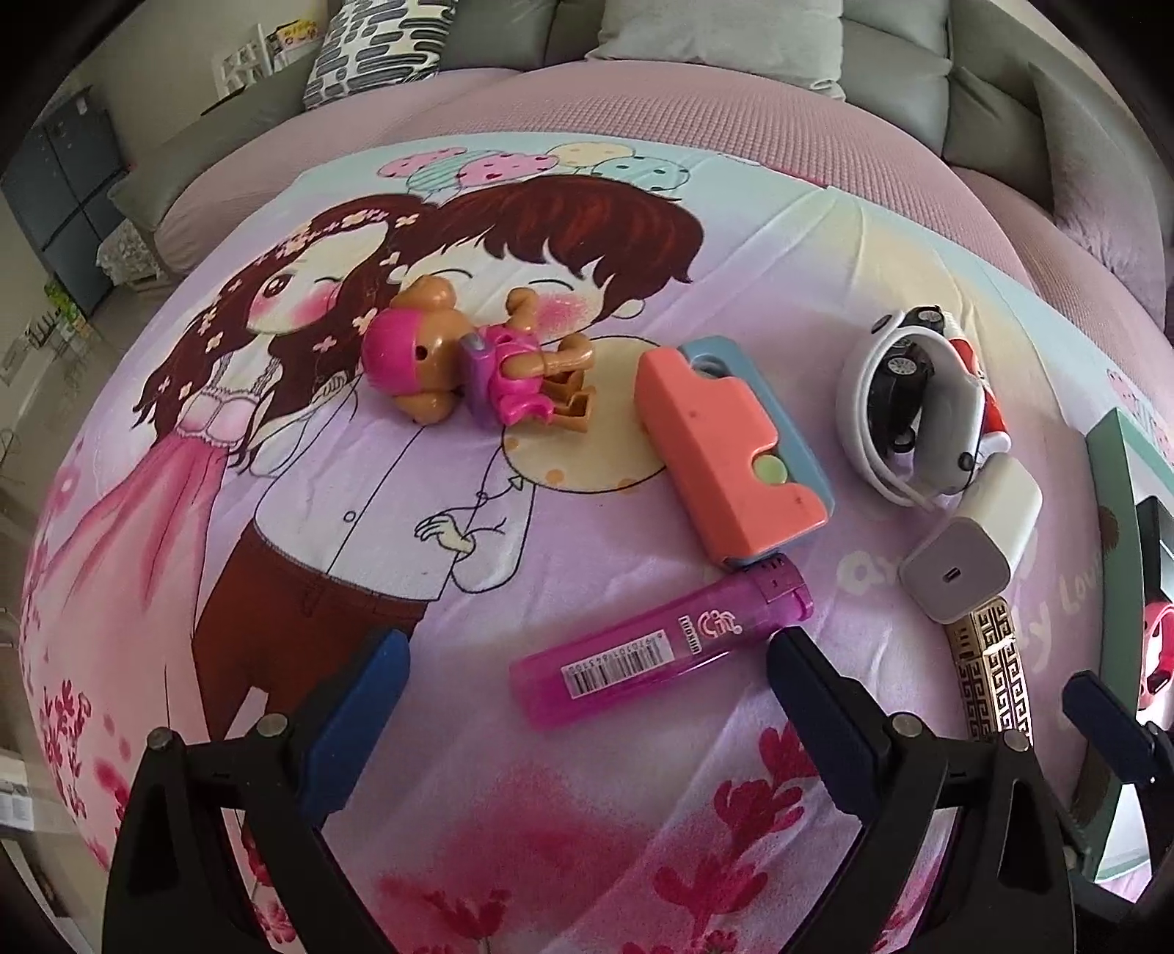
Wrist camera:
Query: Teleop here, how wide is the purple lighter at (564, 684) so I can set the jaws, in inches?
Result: About 0.7 inches.
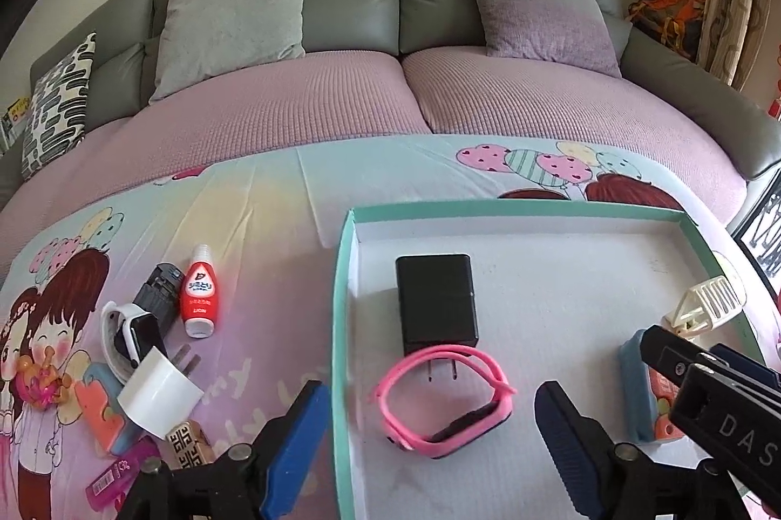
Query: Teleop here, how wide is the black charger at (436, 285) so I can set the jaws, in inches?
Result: About 1.5 inches.
